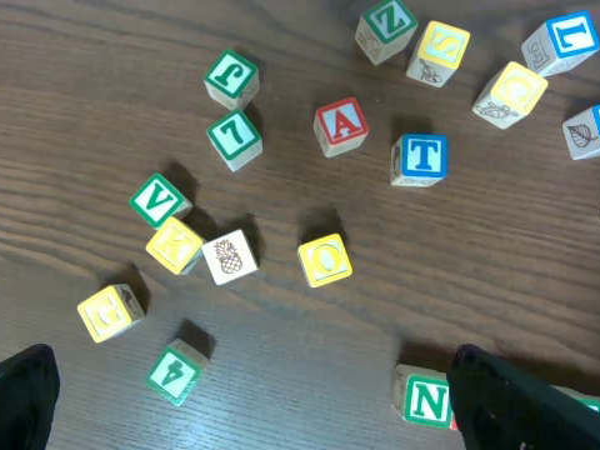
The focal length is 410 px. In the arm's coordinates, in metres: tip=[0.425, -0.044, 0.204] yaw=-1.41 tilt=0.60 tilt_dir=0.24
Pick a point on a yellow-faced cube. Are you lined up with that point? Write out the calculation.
Yellow-faced cube: at (323, 254)
Where the gripper would land if it went straight down: (261, 311)
Gap right in the image ≈ 0.042 m
Gap up in the image ≈ 0.041 m
Image right, in the arm's axes = (cos(yaw), sin(yaw)) = (cos(-1.41), sin(-1.41)) = (0.160, -0.987)
Image up, in the arm's axes = (-sin(yaw), cos(yaw)) = (0.987, 0.160)
Move = gap right × image right + gap up × image up = 0.042 × (0.160, -0.987) + 0.041 × (0.987, 0.160) = (0.047, -0.035) m
Target = tip + move = (0.425, -0.044) + (0.047, -0.035) = (0.472, -0.079) m
Distance to move = √(0.047² + (-0.035)²) = 0.059 m
Lined up (within 0.02 m)? 0.059 ≥ 0.02, so no
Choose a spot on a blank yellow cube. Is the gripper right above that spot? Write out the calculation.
Blank yellow cube: at (111, 311)
Where the gripper would land if it went straight down: (261, 311)
Gap right in the image ≈ -0.102 m
Gap up in the image ≈ 0.000 m
Image right, in the arm's axes = (cos(yaw), sin(yaw)) = (cos(-1.41), sin(-1.41)) = (0.160, -0.987)
Image up, in the arm's axes = (-sin(yaw), cos(yaw)) = (0.987, 0.160)
Move = gap right × image right + gap up × image up = -0.102 × (0.160, -0.987) + 0.000 × (0.987, 0.160) = (-0.016, 0.101) m
Target = tip + move = (0.425, -0.044) + (-0.016, 0.101) = (0.409, 0.057) m
Distance to move = √((-0.016)² + 0.101²) = 0.102 m
Lined up (within 0.02 m)? 0.102 ≥ 0.02, so no
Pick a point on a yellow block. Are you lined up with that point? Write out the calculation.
Yellow block: at (444, 39)
Where the gripper would land if it went straight down: (261, 311)
Gap right in the image ≈ 0.130 m
Gap up in the image ≈ 0.194 m
Image right, in the arm's axes = (cos(yaw), sin(yaw)) = (cos(-1.41), sin(-1.41)) = (0.160, -0.987)
Image up, in the arm's axes = (-sin(yaw), cos(yaw)) = (0.987, 0.160)
Move = gap right × image right + gap up × image up = 0.130 × (0.160, -0.987) + 0.194 × (0.987, 0.160) = (0.212, -0.097) m
Target = tip + move = (0.425, -0.044) + (0.212, -0.097) = (0.637, -0.141) m
Distance to move = √(0.212² + (-0.097)²) = 0.233 m
Lined up (within 0.02 m)? 0.233 ≥ 0.02, so no
